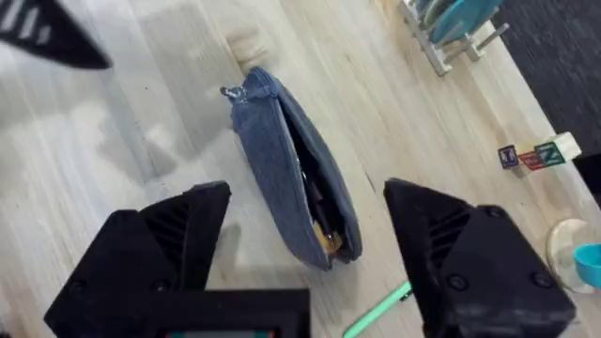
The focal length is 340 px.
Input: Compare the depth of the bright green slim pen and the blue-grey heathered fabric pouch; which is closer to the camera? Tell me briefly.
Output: The closer one is the blue-grey heathered fabric pouch.
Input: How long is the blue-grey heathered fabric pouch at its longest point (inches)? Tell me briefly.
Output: It measures roughly 8.9 inches.
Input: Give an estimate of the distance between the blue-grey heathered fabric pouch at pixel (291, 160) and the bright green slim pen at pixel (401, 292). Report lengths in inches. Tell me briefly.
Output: Straight line: 8.6 inches.
